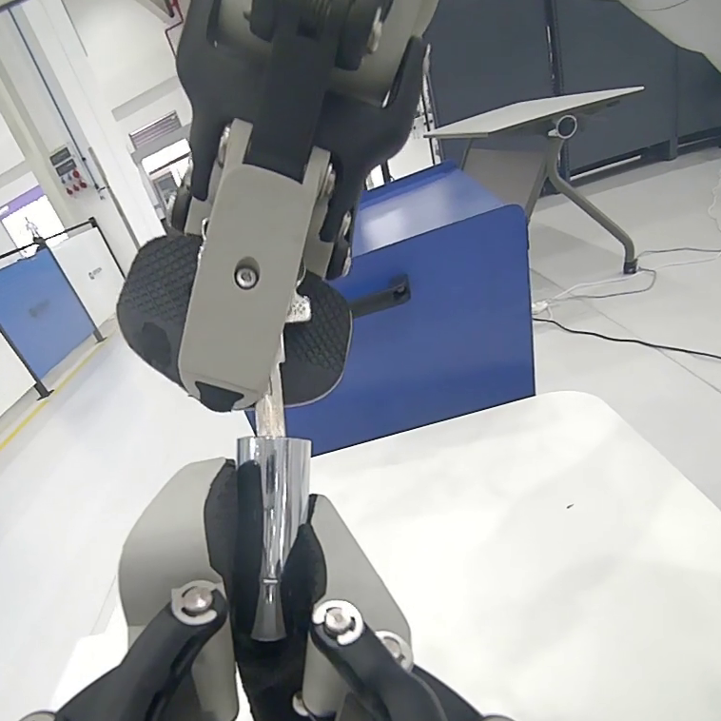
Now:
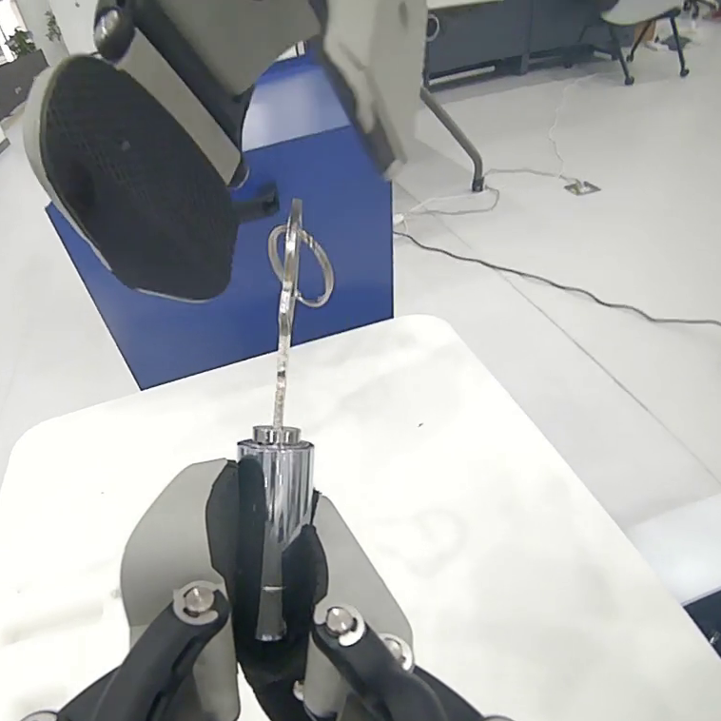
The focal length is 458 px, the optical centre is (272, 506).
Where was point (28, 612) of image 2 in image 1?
hidden
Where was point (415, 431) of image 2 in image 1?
[561, 512]
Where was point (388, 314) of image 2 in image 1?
[529, 393]
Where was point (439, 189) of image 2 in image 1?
[587, 275]
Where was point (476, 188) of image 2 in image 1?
[628, 271]
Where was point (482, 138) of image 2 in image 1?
[632, 222]
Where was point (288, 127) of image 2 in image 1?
[421, 225]
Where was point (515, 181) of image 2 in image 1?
[673, 260]
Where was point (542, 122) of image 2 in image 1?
[699, 200]
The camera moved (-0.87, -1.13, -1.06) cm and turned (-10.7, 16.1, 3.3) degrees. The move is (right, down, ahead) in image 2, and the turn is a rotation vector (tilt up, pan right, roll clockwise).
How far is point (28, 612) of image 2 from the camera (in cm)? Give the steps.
In image 1: hidden, so can't triangulate
Depth: about 40.4 cm
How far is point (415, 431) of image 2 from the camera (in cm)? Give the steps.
In image 1: (561, 512)
Lens distortion: small
Without the rotation = (561, 512) rotated by (10.7, -16.1, -3.3) degrees = (405, 418)
Disparity in y = 418 - 431 = -13 px
Pixels from centre = 418 - 506 = -88 px
Depth = (focal length * move down - pixels from centre * move ahead) / disparity = (458 * (-1.13) - (-88) * (-1.06)) / (-13) = (-517.54 - 93.28) / (-13) = -610.82 / (-13) = 47.0 cm
